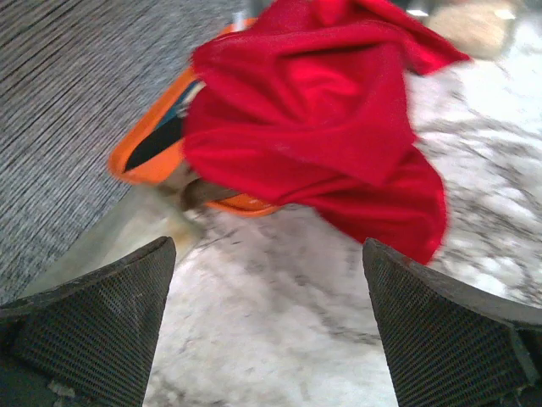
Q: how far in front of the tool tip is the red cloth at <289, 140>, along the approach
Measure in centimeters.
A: 8.8cm in the pointing direction.
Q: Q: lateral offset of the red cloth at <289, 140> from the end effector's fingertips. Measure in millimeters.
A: About 18mm right, I think.
